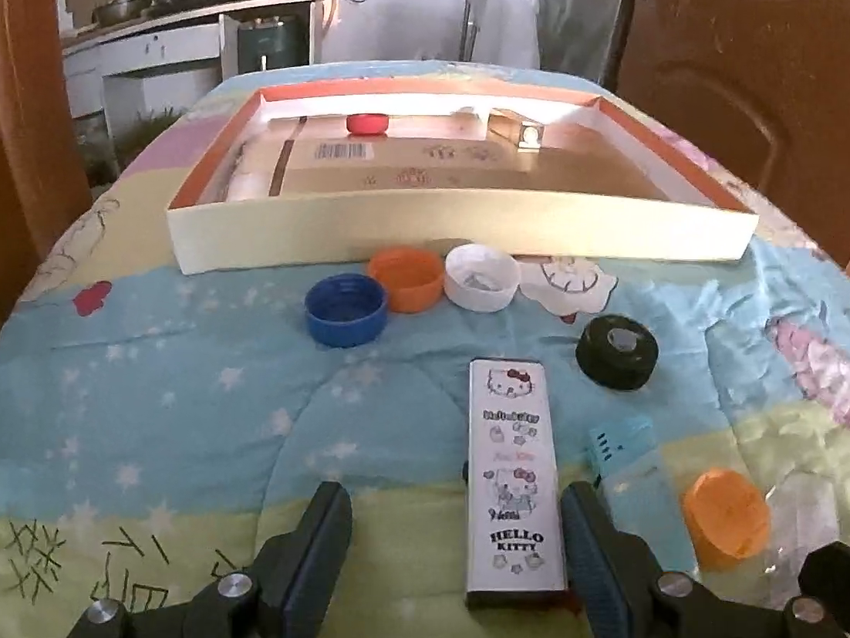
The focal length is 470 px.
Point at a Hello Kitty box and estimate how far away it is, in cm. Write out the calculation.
Position in the image: (516, 480)
Edge pixels: (467, 479), (557, 479)
Apparent size = 557 - 467 = 90 px
True size ≈ 2.4 cm
Depth = focal length * true size / apparent size = 470 * 2.4 / 90 = 12.5 cm
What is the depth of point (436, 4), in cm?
160.0
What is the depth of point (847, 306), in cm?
23.5
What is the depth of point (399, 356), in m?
0.164
